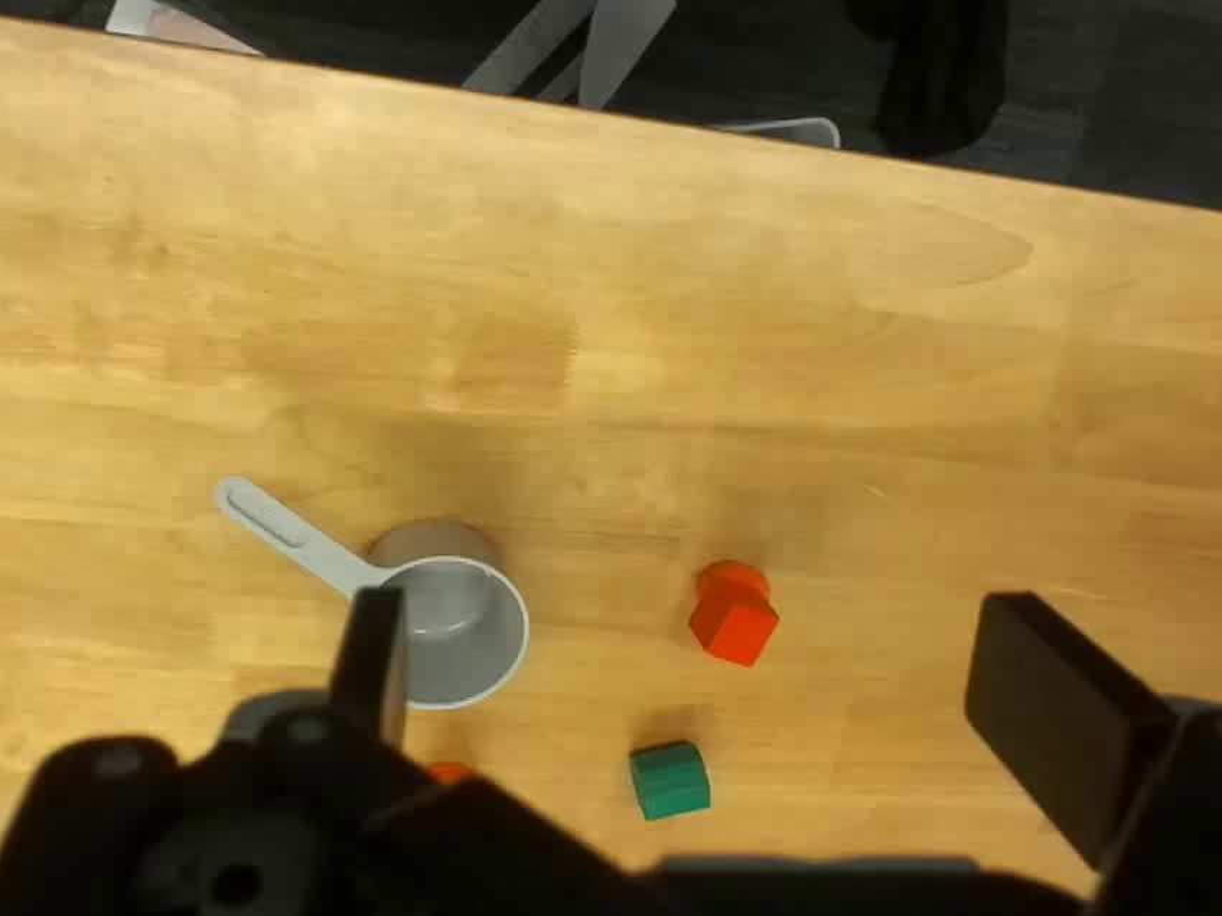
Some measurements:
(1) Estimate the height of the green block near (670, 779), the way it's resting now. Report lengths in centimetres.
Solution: 3.5
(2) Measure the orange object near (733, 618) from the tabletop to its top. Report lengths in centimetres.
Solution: 5.4
